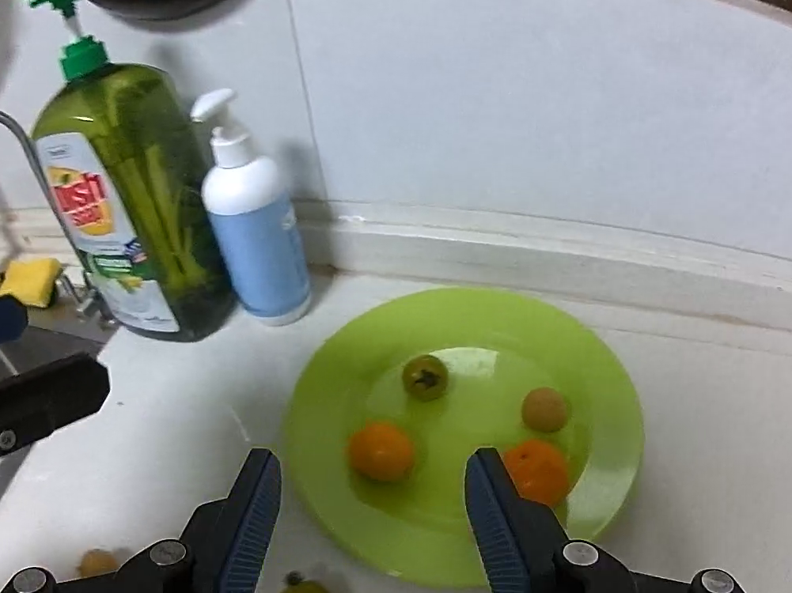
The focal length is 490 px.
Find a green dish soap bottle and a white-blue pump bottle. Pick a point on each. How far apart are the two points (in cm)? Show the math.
Green dish soap bottle: at (137, 213), depth ≈ 29.7 cm
White-blue pump bottle: at (257, 228), depth ≈ 32.0 cm
Gap in the image plane ≈ 8.2 cm
Depth gap = 32.0 - 29.7 = 2.3 cm
Total distance = sqrt(gap in the image plane^2 + depth gap^2) = sqrt(8.2^2 + 2.3^2) = 8.5 cm
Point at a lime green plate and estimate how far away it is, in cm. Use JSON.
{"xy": [604, 355], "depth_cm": 30.4}
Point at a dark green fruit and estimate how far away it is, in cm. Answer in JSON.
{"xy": [426, 376], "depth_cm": 30.0}
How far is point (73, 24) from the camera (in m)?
0.238
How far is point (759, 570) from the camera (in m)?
0.195
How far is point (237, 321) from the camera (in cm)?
40.1
